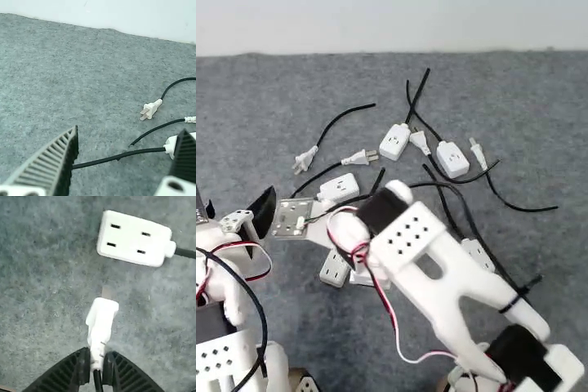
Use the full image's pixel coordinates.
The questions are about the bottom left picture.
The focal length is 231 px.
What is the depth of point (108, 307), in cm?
14.4
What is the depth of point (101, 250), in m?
0.163
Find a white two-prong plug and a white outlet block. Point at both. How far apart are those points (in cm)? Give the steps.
White two-prong plug: pixel (102, 319), depth ≈ 14.1 cm
White outlet block: pixel (134, 237), depth ≈ 16.0 cm
Offset across the image ≈ 6.1 cm
Depth offset = 16.0 - 14.1 = 1.9 cm
Total distance = √(offset across the image² + depth offset²) = √(6.1² + 1.9²) = 6.4 cm
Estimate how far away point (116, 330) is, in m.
0.211
